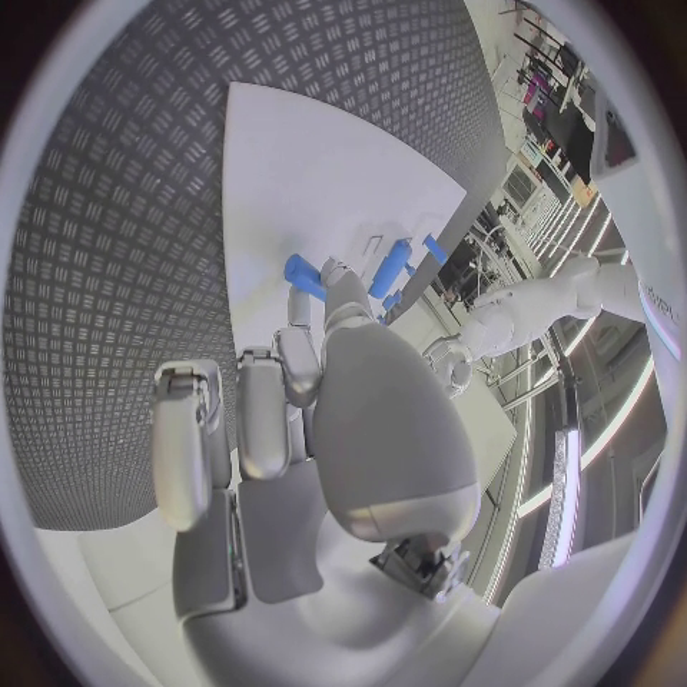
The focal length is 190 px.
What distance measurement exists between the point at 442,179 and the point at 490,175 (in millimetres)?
293

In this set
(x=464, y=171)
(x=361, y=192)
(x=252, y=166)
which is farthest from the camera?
(x=464, y=171)

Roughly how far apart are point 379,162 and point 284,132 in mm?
77

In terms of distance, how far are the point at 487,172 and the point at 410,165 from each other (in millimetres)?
342

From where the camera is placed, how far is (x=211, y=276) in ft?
0.314

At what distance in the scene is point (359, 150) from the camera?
0.098 meters

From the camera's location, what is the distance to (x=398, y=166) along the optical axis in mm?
126

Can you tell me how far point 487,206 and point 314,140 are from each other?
81.3 centimetres

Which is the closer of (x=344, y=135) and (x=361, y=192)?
(x=344, y=135)

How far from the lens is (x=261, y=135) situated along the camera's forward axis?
0.061m

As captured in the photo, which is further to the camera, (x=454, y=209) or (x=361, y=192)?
(x=454, y=209)

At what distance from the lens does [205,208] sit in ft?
0.225

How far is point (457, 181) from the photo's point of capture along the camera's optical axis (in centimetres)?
22.0

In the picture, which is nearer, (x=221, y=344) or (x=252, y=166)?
(x=252, y=166)

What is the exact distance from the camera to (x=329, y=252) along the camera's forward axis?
153mm

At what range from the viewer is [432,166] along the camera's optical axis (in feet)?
0.504

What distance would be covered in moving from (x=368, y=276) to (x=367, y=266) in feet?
0.048

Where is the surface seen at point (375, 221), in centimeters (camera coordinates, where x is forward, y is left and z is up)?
(16.1, -3.5, 8.8)

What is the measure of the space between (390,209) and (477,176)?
28.3 cm

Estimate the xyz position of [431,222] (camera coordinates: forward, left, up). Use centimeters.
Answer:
(25.0, -14.2, 14.5)

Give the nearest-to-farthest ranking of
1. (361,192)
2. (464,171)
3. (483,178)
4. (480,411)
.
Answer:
(361,192)
(464,171)
(483,178)
(480,411)

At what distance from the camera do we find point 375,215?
15.5cm

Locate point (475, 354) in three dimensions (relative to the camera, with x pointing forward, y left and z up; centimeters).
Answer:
(34.2, -29.0, -2.0)
